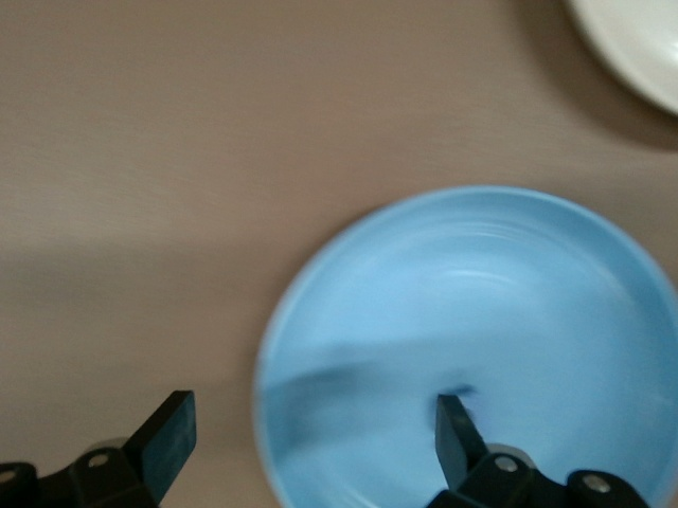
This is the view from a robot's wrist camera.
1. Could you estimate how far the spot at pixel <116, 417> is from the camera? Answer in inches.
8.2 in.
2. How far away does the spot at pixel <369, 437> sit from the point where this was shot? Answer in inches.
8.1 in.
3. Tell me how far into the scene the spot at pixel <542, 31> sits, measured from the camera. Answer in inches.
7.6 in.
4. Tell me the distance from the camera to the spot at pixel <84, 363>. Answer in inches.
8.0 in.
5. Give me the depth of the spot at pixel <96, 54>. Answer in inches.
7.4 in.
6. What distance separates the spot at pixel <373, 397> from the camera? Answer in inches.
8.1 in.
